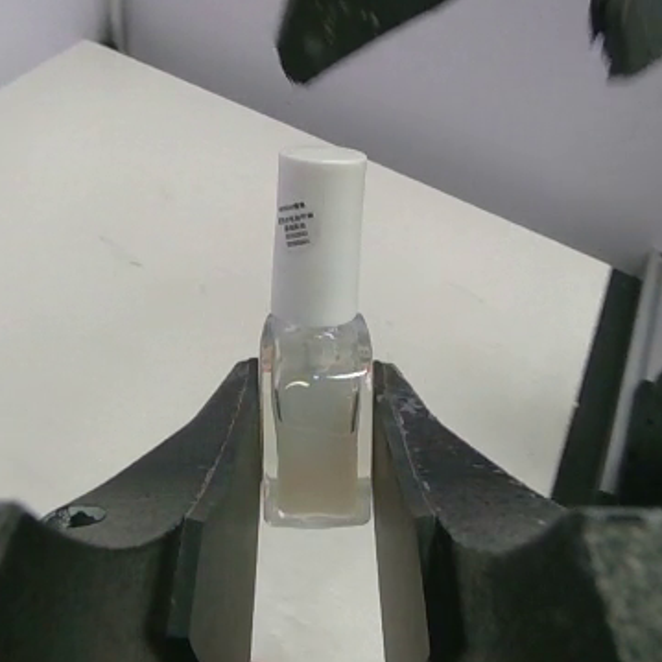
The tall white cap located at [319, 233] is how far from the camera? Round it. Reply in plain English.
0.13 m from the camera.
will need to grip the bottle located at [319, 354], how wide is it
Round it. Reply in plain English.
That'd be about 0.02 m.
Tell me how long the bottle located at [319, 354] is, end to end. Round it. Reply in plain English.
Roughly 0.07 m at its longest.
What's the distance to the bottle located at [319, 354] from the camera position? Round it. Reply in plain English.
The bottle located at [319, 354] sits about 0.13 m away.
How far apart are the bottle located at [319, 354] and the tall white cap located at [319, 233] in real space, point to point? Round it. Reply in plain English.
About 0.02 m.
